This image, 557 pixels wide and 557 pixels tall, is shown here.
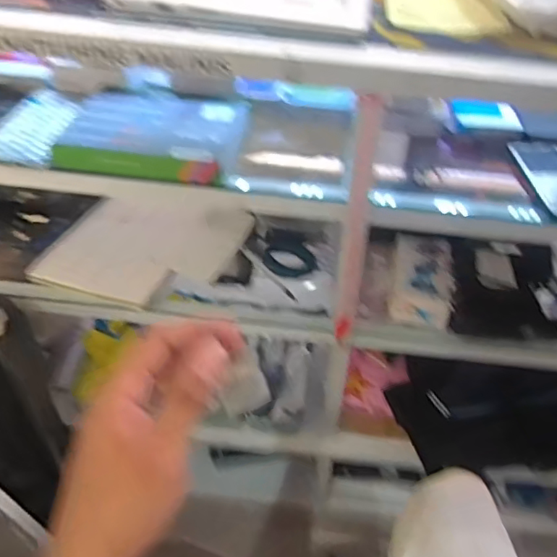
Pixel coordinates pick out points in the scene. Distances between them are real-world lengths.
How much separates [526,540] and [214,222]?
2.913ft

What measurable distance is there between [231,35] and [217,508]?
101.6 centimetres

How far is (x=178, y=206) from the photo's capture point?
904 millimetres

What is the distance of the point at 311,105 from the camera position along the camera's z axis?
2.354 feet

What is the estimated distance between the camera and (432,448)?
996 millimetres

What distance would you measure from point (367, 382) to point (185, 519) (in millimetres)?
475

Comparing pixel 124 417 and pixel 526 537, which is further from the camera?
pixel 526 537

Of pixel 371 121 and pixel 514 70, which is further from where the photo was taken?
pixel 371 121

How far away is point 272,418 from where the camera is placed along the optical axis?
0.99 metres

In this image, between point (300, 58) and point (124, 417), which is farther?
point (300, 58)

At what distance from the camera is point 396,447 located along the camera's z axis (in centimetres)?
96.7

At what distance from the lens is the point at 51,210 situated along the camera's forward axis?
967mm

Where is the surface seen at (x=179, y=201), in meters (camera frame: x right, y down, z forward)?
(-0.153, -0.125, 0.900)

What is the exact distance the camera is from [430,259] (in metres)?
0.83

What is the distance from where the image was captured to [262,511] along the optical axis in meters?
1.21

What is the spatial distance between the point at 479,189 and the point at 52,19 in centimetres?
66.9

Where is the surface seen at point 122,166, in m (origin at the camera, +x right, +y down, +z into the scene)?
(-0.168, -0.125, 0.624)

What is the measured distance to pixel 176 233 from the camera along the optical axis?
3.027ft

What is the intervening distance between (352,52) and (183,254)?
1.855 ft

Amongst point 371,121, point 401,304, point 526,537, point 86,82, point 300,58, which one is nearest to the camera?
point 300,58

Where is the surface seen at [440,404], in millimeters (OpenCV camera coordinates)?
(277, 212, 944)

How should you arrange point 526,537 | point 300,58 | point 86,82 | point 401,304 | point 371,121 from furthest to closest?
point 526,537 → point 401,304 → point 86,82 → point 371,121 → point 300,58
